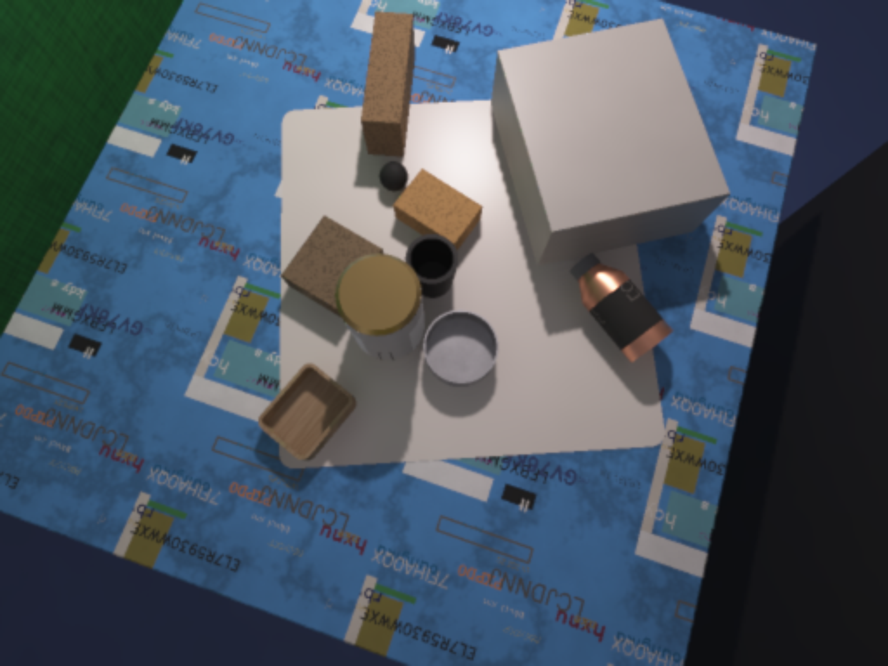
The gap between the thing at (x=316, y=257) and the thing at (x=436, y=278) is 3 centimeters.
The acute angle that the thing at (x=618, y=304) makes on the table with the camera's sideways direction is 54 degrees.
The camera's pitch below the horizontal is 76 degrees.
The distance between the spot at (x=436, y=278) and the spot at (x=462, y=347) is 8 centimeters.
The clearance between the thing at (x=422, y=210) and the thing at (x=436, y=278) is 1 centimeter.
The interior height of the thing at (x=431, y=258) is 5 centimeters.
